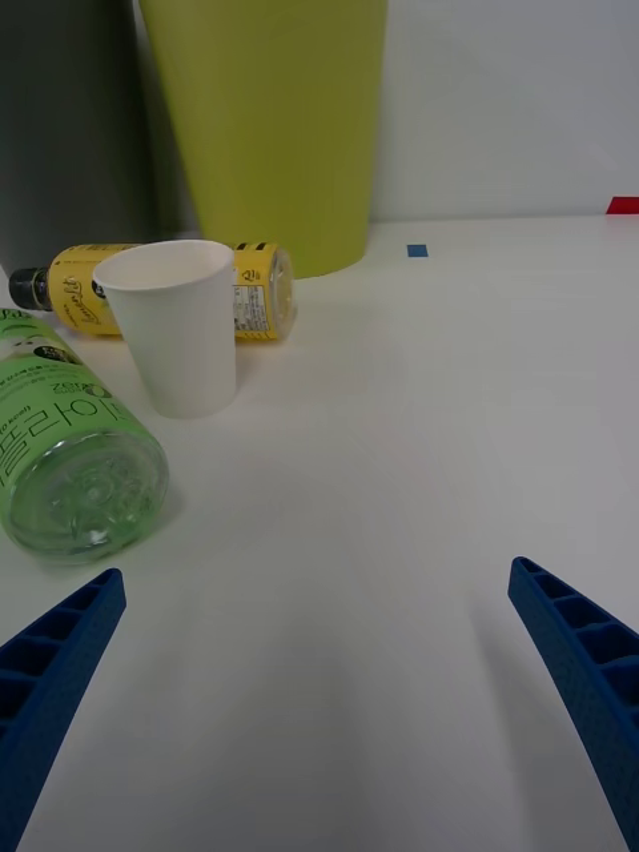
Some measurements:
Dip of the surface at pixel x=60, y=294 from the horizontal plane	79 degrees
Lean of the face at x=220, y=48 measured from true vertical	8 degrees
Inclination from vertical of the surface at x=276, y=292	1 degree
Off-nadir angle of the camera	54 degrees
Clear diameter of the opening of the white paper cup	6.4 cm
